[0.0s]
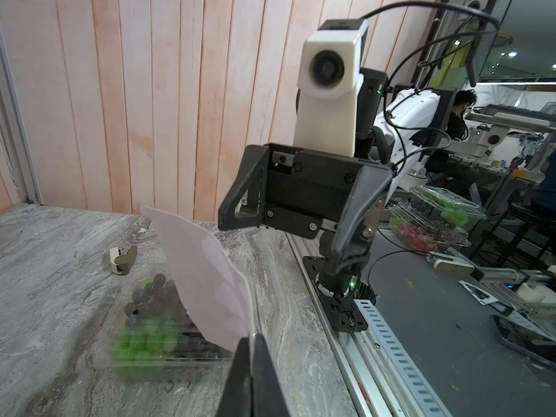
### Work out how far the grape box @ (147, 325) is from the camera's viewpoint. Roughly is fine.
28 cm

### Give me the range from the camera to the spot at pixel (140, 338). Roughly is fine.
27 cm

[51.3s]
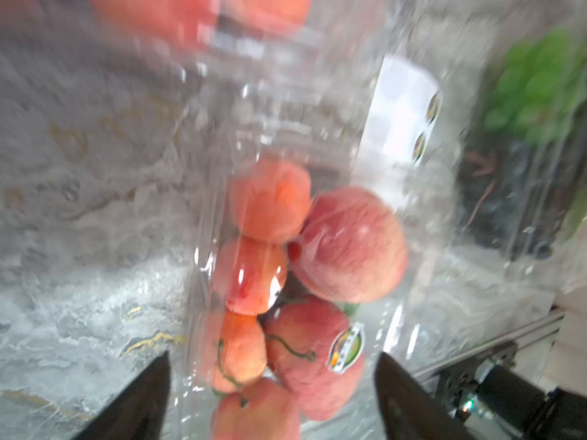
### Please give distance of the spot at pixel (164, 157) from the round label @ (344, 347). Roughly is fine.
14 cm

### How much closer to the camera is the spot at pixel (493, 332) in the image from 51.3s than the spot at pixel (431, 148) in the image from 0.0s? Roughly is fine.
7 cm

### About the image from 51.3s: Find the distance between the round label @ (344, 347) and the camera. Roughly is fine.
15 cm

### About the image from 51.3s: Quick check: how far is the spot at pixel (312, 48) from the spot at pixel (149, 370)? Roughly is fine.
17 cm

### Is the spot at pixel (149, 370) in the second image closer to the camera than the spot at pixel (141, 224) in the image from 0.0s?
yes

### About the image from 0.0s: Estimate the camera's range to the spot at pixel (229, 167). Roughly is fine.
68 cm

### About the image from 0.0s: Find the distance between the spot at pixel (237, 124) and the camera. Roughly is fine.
64 cm

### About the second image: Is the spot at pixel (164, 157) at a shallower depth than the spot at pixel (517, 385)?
yes

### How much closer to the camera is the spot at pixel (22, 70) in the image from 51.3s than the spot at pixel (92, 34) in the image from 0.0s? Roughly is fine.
40 cm

